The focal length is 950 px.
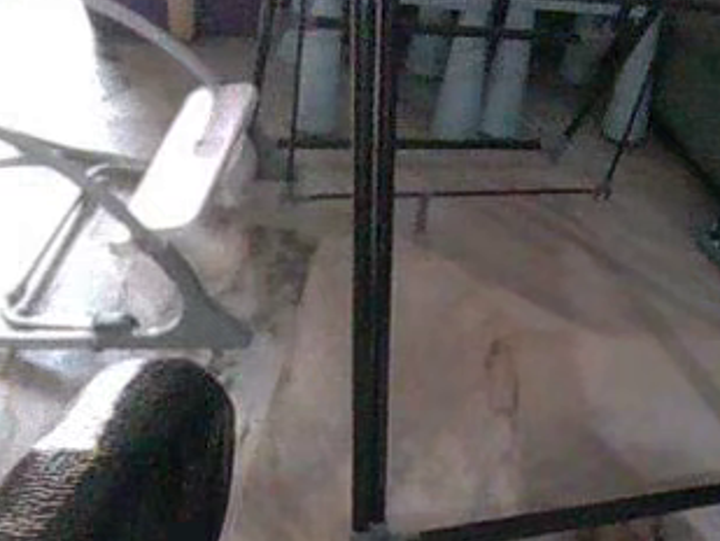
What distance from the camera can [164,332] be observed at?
1.132m

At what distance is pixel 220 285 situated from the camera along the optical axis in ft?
4.227

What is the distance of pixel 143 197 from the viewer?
114.3 centimetres

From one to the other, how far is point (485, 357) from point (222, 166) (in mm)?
407

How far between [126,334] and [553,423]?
1.707ft

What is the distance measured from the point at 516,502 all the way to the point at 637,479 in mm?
167

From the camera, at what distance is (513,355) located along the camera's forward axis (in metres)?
1.253

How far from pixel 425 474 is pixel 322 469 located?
0.383ft

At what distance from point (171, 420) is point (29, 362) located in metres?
1.114

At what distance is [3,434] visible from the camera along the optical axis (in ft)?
3.438

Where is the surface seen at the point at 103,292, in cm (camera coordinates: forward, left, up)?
(124.4, 31.6, -3.1)

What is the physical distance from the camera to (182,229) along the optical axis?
1069 millimetres

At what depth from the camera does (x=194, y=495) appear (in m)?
0.091

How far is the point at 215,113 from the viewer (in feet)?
4.158

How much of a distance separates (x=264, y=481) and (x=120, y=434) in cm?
98.3

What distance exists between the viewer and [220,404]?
0.101 m

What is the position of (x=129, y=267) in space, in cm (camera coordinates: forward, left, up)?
(128.0, 29.2, 0.1)

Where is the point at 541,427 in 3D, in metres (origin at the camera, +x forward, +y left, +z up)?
(1.155, -0.226, -0.195)
